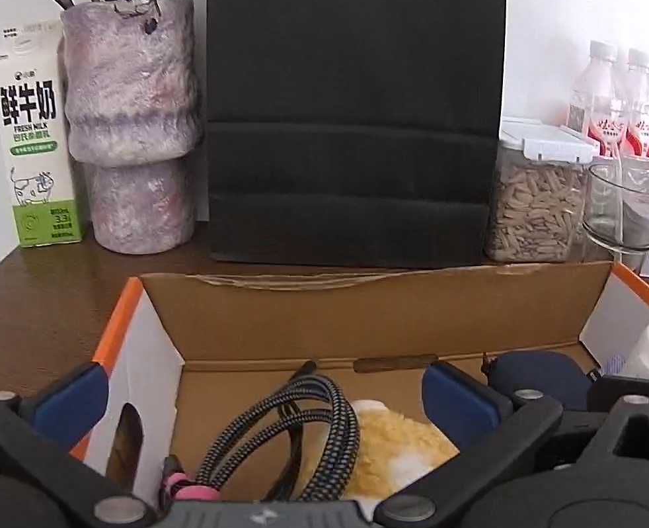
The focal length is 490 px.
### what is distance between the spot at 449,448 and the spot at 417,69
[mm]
305

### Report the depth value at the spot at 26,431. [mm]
72

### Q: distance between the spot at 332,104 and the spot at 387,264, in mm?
155

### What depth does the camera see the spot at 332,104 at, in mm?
399

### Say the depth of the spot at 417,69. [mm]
383

